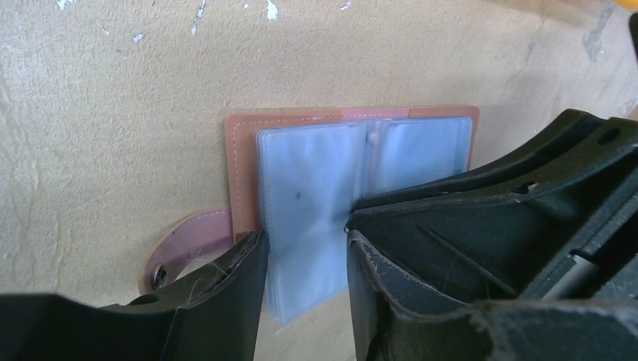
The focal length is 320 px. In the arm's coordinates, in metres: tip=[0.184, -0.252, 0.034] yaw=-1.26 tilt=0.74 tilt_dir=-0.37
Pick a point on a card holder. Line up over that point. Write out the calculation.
Card holder: at (329, 163)
Where the gripper would land: (293, 227)
Error right in the picture ≈ 0.020 m
Error up in the picture ≈ 0.029 m
Picture right, in the arm's axes = (cos(yaw), sin(yaw)) = (cos(-1.26), sin(-1.26)) = (0.306, -0.952)
Picture up, in the arm's axes = (-sin(yaw), cos(yaw)) = (0.952, 0.306)
Move = error right · picture right + error up · picture up = 0.020 · (0.306, -0.952) + 0.029 · (0.952, 0.306) = (0.034, -0.010) m
Goal = tip + move = (0.184, -0.252) + (0.034, -0.010) = (0.218, -0.262) m
Distance to move = √(0.034² + (-0.010)²) = 0.035 m
Already lined up (within 0.02 m)? 0.035 ≥ 0.02, so no
